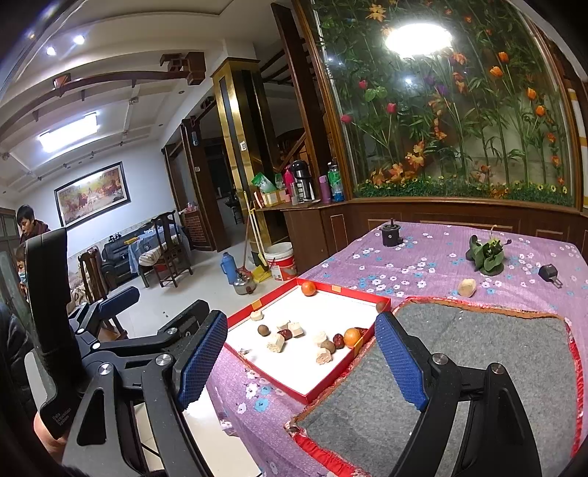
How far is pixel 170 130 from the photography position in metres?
3.56

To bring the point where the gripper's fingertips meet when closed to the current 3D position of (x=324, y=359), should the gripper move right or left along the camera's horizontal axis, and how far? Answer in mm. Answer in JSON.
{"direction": "right", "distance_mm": 36}

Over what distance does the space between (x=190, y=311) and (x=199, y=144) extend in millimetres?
4149

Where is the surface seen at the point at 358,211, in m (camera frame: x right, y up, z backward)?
(0.445, 0.316, -1.673)

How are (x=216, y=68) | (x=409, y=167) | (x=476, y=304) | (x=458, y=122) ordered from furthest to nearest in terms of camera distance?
(x=216, y=68)
(x=409, y=167)
(x=458, y=122)
(x=476, y=304)

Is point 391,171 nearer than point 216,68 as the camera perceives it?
Yes

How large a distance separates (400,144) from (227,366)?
1.56 m

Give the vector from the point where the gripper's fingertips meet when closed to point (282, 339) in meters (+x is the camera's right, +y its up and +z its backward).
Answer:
(-0.032, -0.113, -0.241)

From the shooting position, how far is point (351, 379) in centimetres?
28.0

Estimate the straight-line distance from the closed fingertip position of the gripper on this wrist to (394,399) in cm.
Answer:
22.2

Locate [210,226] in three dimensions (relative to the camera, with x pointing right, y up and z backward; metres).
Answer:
(-1.585, 0.472, -3.776)

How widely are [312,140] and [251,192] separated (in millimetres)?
911

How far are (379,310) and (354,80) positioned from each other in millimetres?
1649

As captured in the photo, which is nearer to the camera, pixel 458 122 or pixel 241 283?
pixel 458 122

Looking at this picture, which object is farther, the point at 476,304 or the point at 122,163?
the point at 122,163

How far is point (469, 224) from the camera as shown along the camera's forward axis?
1.12 metres

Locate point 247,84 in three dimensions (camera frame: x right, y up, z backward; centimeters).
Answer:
(-58.6, 188.5, -196.7)

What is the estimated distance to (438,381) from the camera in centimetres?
6.6

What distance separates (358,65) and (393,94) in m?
0.37

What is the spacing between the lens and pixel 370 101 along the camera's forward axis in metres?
1.28

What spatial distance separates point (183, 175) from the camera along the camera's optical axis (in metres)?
4.37

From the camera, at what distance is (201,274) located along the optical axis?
118.76 inches

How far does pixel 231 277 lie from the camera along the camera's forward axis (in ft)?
7.80

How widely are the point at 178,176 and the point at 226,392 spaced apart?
5267mm

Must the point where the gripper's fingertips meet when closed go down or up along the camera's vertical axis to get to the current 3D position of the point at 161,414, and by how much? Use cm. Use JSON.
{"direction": "down", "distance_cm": 1.7}

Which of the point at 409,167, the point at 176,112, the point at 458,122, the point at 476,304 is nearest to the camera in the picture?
the point at 476,304

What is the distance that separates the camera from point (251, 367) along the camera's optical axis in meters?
0.32
